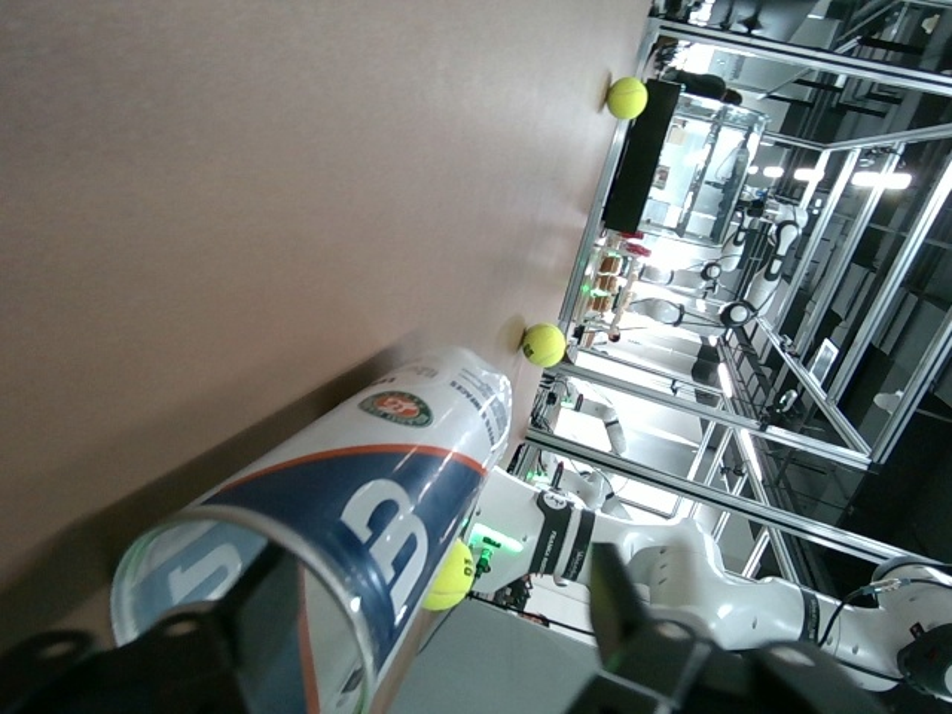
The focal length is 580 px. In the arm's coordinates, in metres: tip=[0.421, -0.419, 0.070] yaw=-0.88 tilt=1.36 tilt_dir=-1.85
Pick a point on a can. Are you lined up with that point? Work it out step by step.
Can: at (368, 494)
Where the gripper would land if it went straight down: (400, 564)
Error right in the picture ≈ 0.014 m (as if seen from straight overhead; perspective puts the point's pixel left of the landing spot)
Error up in the picture ≈ 0.008 m
Picture right, in the arm's axes = (cos(yaw), sin(yaw)) = (cos(-0.88), sin(-0.88)) = (0.637, -0.771)
Picture up, in the arm's axes = (-sin(yaw), cos(yaw)) = (0.771, 0.637)
Move = error right * picture right + error up * picture up = 0.014 * (0.637, -0.771) + 0.008 * (0.771, 0.637) = (0.015, -0.006) m
Target = tip + move = (0.421, -0.419) + (0.015, -0.006) = (0.436, -0.425) m
Length of the move = sqrt(0.015^2 + (-0.006)^2) = 0.016 m
Lined up (within 0.02 m)? 0.016 < 0.02, so yes
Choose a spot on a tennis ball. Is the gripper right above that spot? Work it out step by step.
Tennis ball: at (454, 580)
Where the gripper would land if it went straight down: (400, 564)
Error right in the picture ≈ 0.054 m
Error up in the picture ≈ -0.342 m
Picture right, in the arm's axes = (cos(yaw), sin(yaw)) = (cos(-0.88), sin(-0.88)) = (0.637, -0.771)
Picture up, in the arm's axes = (-sin(yaw), cos(yaw)) = (0.771, 0.637)
Move = error right * picture right + error up * picture up = 0.054 * (0.637, -0.771) + (-0.342) * (0.771, 0.637) = (-0.229, -0.259) m
Target = tip + move = (0.421, -0.419) + (-0.229, -0.259) = (0.192, -0.678) m
Length of the move = sqrt((-0.229)^2 + (-0.259)^2) = 0.346 m
Lined up (within 0.02 m)? 0.346 >= 0.02, so no
